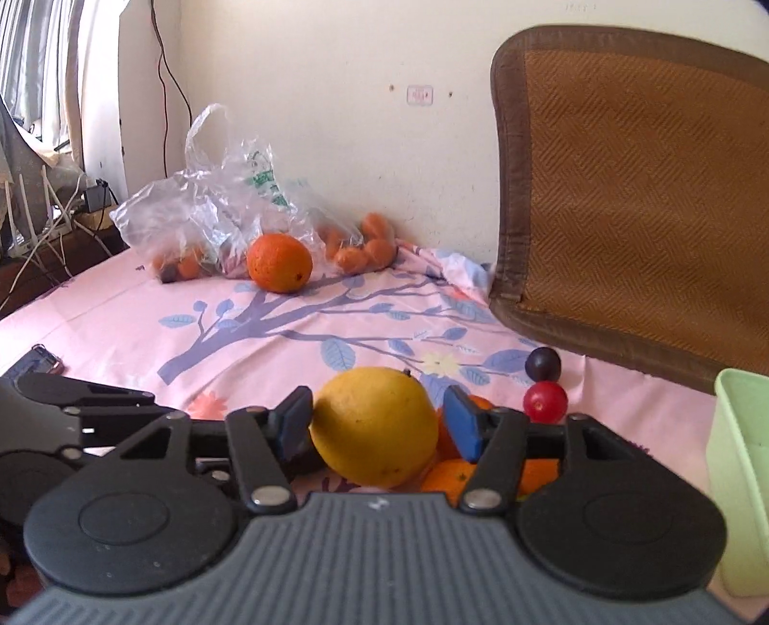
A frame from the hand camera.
<question>Please work out how wide the orange fruit @ (279, 263) is.
Options: 0.038 m | 0.020 m | 0.070 m</question>
<answer>0.070 m</answer>
<question>What distance is the orange fruit @ (279, 263) from the camera at?
Options: 0.162 m | 0.347 m</question>
<answer>0.347 m</answer>
<question>Compute the depth of the matte yellow lemon in camera coordinates.
Options: 0.231 m | 0.131 m</question>
<answer>0.131 m</answer>
<question>How far does the red tomato lie from the point of view of this shot?
Options: 0.194 m | 0.338 m | 0.589 m</question>
<answer>0.194 m</answer>
